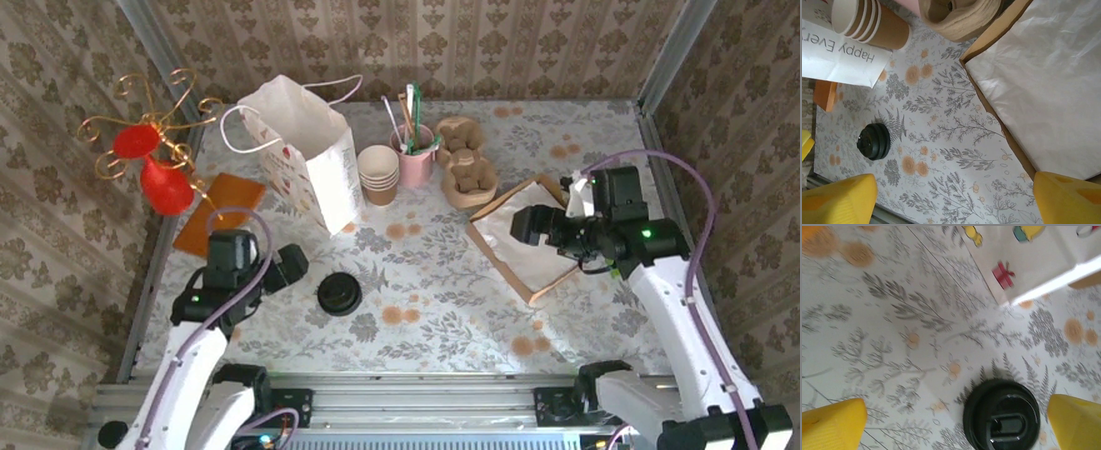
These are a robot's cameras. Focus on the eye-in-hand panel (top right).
Operator: What's the left-right separation from the fingertips to the black lid at (873, 141)?
Robot: Left 7.0 in.
Operator: How far does the TCP still need to travel forward to reach the level of the black lid at (873, 141)?
Robot: 10.8 in.
